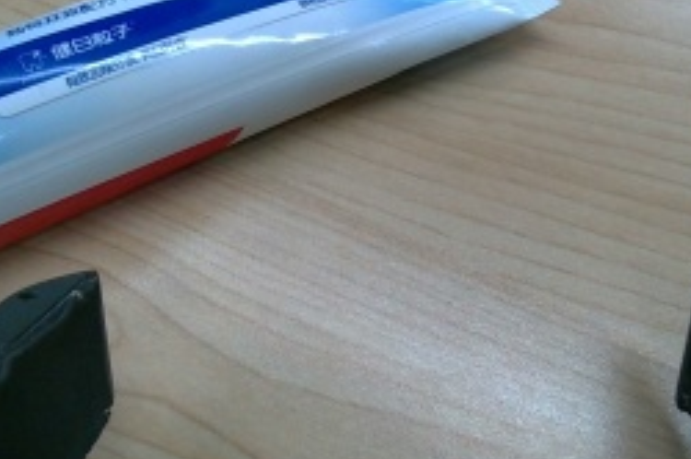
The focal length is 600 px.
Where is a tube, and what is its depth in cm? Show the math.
Position in the image: (98, 92)
Edges: (85, 2), (156, 176)
Apparent size = √((156 - 85)² + (176 - 2)²) = 188 px
Real size ≈ 3.7 cm
Depth = focal length × real size / apparent size = 600 × 3.7 / 188 = 11.8 cm
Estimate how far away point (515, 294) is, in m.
0.12
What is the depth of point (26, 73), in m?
0.11
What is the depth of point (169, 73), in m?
0.12
